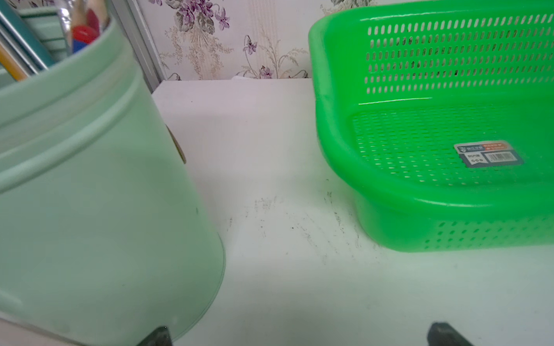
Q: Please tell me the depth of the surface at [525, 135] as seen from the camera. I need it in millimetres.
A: approximately 255mm
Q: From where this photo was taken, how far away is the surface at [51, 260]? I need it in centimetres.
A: approximately 10.6cm
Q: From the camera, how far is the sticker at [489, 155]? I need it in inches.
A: approximately 9.7in
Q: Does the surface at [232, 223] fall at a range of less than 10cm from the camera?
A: nope
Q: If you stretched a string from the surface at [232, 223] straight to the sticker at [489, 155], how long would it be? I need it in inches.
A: approximately 10.2in
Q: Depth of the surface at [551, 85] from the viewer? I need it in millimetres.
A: approximately 286mm
